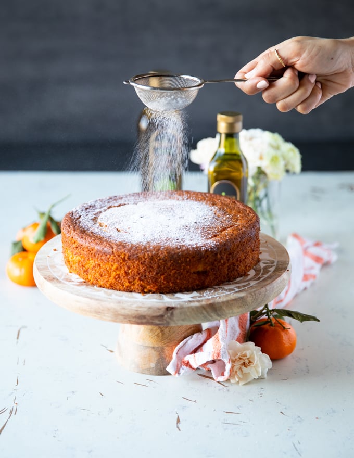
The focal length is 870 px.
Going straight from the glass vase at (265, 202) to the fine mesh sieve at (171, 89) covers thirty-eight centimetres.
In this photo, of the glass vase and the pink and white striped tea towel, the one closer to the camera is the pink and white striped tea towel.
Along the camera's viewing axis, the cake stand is ninety-two centimetres out.
